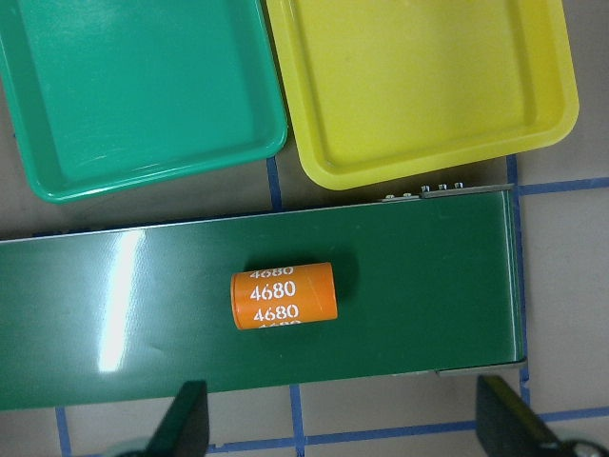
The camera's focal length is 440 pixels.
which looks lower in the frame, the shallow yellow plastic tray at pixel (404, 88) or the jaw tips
the jaw tips

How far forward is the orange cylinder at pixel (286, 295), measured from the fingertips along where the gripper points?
18.4 centimeters

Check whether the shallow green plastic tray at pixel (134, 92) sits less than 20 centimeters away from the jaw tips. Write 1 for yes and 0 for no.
0

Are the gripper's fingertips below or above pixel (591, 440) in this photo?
above

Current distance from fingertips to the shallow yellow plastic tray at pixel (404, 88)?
34.5 centimeters

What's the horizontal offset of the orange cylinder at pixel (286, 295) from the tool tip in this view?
2.8 centimeters left

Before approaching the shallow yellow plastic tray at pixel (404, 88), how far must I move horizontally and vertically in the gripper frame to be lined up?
8.3 centimeters right; 16.4 centimeters up

